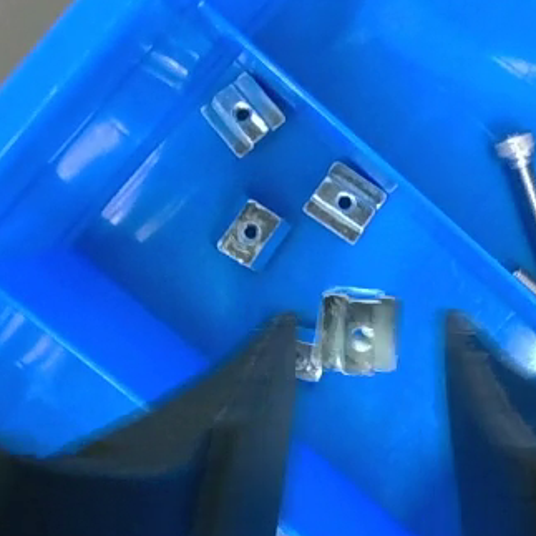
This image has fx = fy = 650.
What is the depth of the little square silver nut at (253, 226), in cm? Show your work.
Actual span ≈ 1.9 cm
Endpoints: (234, 258), (265, 207)
Apparent span = √((265 - 234)² + (258 - 207)²) = 60 px
Depth = focal length × actual span / apparent span = 650 × 1.9 / 60 = 20.6 cm
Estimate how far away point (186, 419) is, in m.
0.085
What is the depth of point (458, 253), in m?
0.202
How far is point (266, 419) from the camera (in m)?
0.095
